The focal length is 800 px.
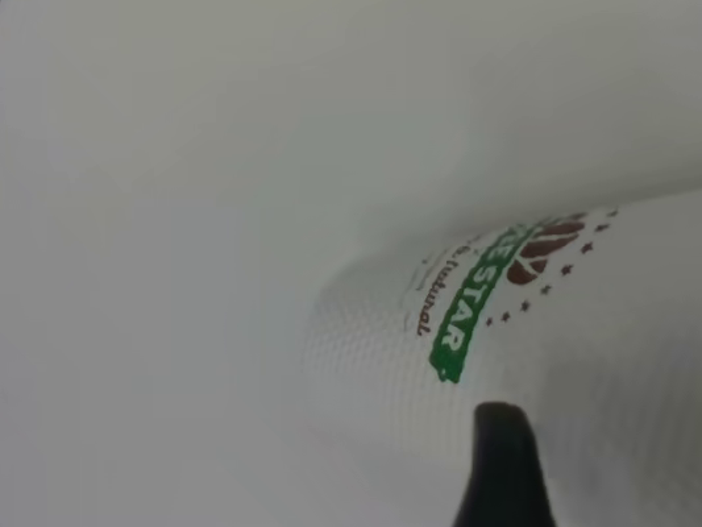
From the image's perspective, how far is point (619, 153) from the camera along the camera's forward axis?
222mm

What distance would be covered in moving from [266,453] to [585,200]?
0.589 feet

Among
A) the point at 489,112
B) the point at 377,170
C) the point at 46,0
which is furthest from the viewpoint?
the point at 46,0

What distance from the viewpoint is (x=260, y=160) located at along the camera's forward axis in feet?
1.020

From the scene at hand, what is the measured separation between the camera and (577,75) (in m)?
0.226

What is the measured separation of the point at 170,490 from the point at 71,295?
4.27 inches

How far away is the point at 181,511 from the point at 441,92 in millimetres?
243

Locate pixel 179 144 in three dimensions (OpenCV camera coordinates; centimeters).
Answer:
(-7.0, -4.9, 33.8)

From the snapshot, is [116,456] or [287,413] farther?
[116,456]

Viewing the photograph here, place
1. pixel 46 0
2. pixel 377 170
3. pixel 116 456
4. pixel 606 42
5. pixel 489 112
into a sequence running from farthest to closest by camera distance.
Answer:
1. pixel 116 456
2. pixel 46 0
3. pixel 377 170
4. pixel 489 112
5. pixel 606 42

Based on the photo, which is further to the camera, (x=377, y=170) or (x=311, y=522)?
(x=311, y=522)

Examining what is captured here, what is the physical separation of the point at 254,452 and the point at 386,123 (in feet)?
0.515

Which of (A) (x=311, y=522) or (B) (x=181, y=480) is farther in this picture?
(B) (x=181, y=480)

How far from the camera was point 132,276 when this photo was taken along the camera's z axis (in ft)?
1.235

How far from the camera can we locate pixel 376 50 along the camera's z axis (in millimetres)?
267

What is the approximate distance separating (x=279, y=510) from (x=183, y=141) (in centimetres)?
15.9

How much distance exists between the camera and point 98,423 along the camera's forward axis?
41.9cm

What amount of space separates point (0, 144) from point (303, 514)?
0.246 meters

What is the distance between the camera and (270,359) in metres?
0.328

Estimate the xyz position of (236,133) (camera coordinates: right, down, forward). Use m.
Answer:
(-0.044, -0.050, 0.316)

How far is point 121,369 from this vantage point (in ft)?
1.301

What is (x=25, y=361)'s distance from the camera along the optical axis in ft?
1.485

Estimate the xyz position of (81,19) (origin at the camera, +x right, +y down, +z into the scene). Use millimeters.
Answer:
(-117, -107, 363)
